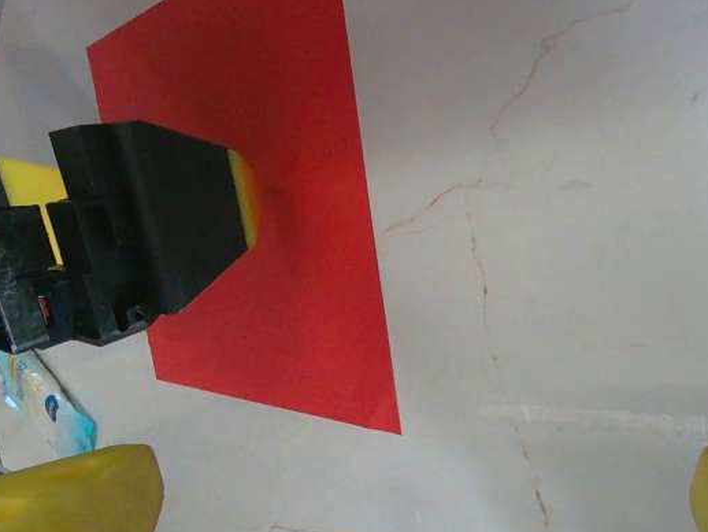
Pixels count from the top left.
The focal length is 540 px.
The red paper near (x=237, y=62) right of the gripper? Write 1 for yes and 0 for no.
0

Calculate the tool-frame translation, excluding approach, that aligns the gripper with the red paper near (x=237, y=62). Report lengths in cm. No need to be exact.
8 cm to the left, 5 cm up.

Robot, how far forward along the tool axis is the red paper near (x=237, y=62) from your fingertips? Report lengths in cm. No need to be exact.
17 cm.

